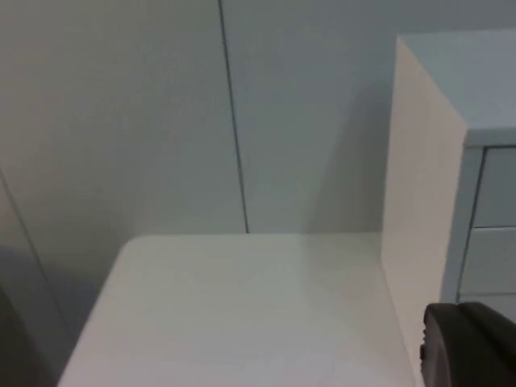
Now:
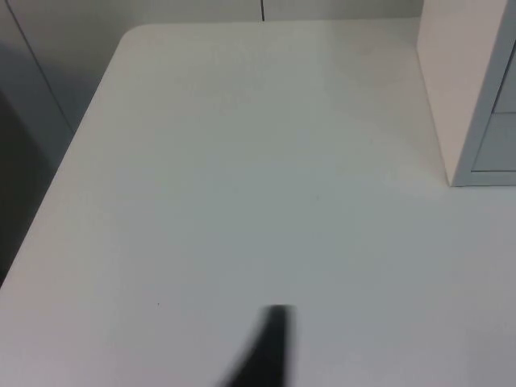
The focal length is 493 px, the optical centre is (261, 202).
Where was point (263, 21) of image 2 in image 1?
[247, 233]
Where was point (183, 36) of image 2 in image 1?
[178, 247]
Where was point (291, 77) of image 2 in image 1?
[273, 288]
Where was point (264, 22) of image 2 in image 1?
[248, 234]
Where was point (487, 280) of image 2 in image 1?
out of view
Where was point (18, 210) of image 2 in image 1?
out of view
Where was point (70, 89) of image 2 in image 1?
[69, 288]
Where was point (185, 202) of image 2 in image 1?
out of view
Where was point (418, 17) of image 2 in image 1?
[381, 231]
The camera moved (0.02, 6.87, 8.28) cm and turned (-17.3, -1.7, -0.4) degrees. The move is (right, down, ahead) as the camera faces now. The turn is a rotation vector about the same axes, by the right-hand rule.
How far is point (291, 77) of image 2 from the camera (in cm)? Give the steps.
Same point in image 1: (273, 288)
Lens distortion: small
Corrected for the turn = (273, 288) rotated by (17.3, 1.7, 0.4) degrees = (288, 138)
Shift in y = 138 - 77 = 61 px
Pixels from centre = 138 - 202 = -64 px
Depth = (focal length * move down - pixels from centre * move ahead) / shift = (493 * 6.87 - (-64) * 8.28) / 61 = (3386.91 - (-529.92)) / 61 = 3916.83 / 61 = 64.2 cm
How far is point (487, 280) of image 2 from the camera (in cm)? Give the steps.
Same point in image 1: out of view, so can't triangulate
Depth by eye ~ 43.8 cm
